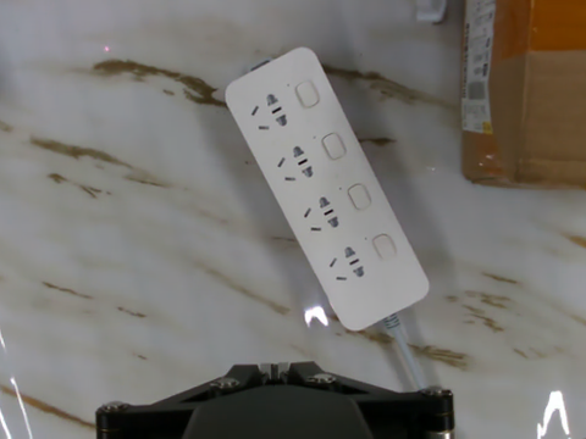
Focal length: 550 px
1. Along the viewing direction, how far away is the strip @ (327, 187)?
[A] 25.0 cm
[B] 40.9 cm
[B] 40.9 cm
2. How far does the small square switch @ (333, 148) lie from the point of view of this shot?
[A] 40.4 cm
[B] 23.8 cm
[A] 40.4 cm
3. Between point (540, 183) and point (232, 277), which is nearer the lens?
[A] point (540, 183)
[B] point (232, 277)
[A] point (540, 183)
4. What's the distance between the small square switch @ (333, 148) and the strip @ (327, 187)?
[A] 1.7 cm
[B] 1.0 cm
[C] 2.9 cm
[C] 2.9 cm
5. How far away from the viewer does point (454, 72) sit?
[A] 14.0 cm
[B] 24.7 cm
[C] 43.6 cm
[C] 43.6 cm
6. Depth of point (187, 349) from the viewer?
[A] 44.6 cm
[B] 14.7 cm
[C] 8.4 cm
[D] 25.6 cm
[A] 44.6 cm
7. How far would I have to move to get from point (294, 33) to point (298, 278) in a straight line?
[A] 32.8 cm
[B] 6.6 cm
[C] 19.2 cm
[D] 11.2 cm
[C] 19.2 cm
